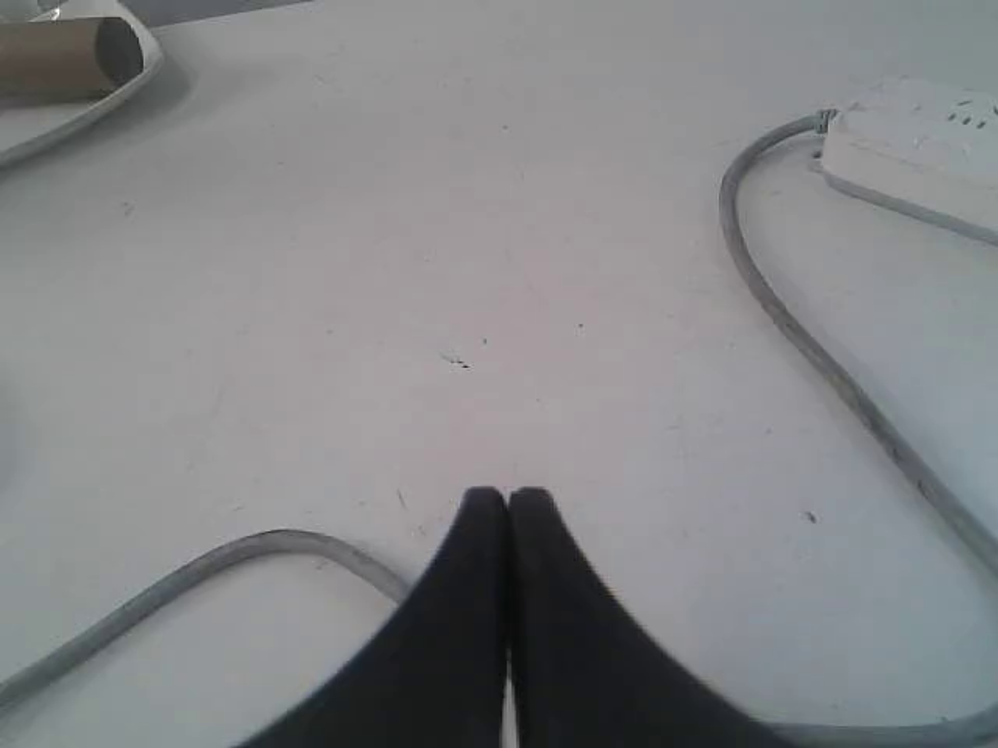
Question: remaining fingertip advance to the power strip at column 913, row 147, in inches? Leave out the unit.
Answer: 9.6

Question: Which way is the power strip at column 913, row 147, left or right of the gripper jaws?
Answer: right

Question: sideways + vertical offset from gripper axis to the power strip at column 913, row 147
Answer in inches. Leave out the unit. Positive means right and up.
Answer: 7.0, 1.3

